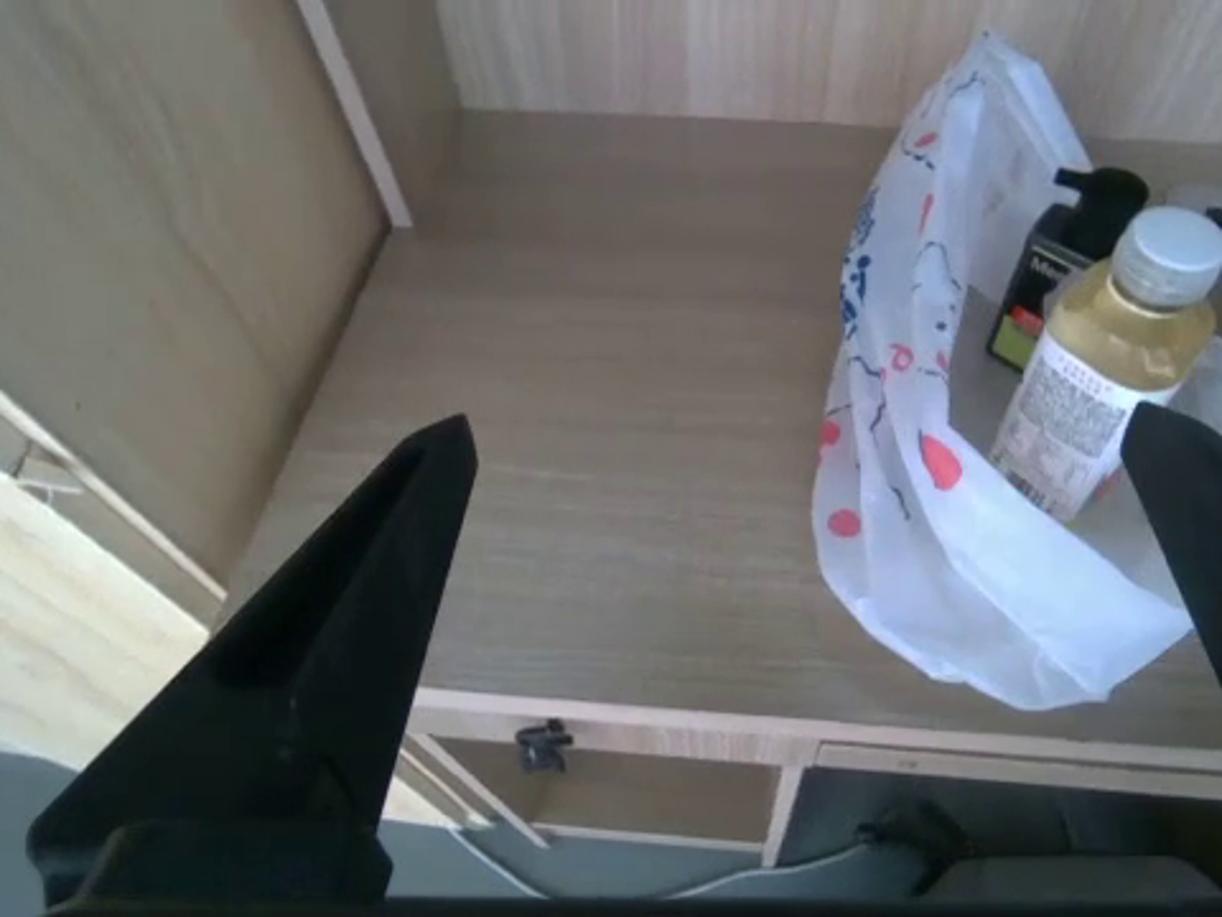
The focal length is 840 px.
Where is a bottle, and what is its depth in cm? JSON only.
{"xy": [1134, 317], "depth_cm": 34.3}
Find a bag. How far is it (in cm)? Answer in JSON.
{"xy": [1027, 607], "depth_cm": 36.8}
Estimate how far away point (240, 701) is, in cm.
7.7
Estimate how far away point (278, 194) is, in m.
0.479
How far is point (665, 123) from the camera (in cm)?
65.8
